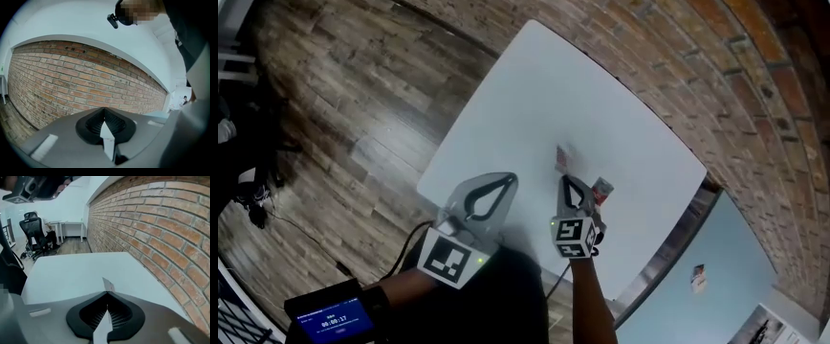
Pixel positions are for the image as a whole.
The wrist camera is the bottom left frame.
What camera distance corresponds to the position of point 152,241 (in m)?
0.295

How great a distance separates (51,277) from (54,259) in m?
0.119

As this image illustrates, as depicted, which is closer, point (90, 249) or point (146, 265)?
point (146, 265)

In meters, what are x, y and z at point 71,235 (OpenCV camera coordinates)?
(-1.437, -1.009, 2.490)

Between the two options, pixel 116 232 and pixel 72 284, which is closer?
pixel 72 284

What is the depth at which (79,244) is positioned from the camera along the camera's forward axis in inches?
85.56

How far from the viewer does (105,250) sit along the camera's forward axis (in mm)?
892

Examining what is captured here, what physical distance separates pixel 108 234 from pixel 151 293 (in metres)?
0.738

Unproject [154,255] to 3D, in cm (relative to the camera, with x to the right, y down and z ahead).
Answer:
(26.5, -2.7, 28.9)

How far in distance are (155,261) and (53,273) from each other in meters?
0.484

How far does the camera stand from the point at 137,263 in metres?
0.377

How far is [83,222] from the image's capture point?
2.217 metres

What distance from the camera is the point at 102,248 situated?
98.9cm

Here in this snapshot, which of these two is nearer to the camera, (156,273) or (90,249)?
(156,273)

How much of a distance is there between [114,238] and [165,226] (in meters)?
0.472

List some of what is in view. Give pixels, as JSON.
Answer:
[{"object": "office chair", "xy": [35, 235]}]

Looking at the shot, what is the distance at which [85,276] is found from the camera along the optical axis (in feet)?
0.792

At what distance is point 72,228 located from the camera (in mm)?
2310
